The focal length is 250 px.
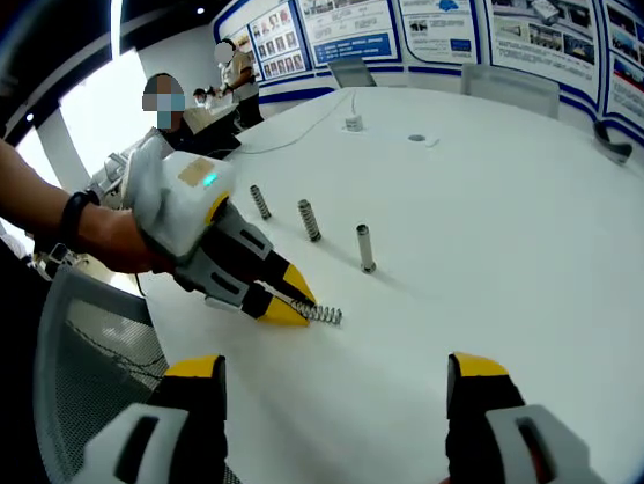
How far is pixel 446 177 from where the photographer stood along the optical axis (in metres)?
0.34

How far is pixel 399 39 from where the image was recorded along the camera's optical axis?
1546 millimetres

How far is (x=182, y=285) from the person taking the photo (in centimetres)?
17.4

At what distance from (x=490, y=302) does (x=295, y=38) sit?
332.2 centimetres

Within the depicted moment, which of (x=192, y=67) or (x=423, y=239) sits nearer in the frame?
(x=423, y=239)

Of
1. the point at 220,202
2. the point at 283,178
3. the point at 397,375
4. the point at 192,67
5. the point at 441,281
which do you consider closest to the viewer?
the point at 220,202

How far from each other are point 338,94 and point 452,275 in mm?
1079

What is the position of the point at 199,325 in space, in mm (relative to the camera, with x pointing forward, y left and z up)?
(255, 149, -100)

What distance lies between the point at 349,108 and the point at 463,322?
78.3cm

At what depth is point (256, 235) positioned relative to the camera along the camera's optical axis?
22.0 cm

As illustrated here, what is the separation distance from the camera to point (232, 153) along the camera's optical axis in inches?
27.14

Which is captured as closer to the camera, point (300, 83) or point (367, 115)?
point (367, 115)

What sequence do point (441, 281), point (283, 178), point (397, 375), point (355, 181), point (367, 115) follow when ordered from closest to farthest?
point (397, 375) < point (441, 281) < point (355, 181) < point (283, 178) < point (367, 115)

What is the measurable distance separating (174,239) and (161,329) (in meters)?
0.21

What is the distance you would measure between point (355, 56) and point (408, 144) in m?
2.30

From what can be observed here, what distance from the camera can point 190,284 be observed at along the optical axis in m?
0.17

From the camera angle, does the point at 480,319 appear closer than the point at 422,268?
Yes

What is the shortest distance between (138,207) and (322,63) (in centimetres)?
300.1

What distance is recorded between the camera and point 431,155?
40.6 centimetres

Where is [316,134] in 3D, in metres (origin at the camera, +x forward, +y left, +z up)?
(0.609, 0.018, 0.287)

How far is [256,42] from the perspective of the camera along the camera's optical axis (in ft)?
8.64

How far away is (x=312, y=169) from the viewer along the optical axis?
460 mm

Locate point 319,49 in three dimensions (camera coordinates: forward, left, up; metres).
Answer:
(2.156, 0.069, 2.212)
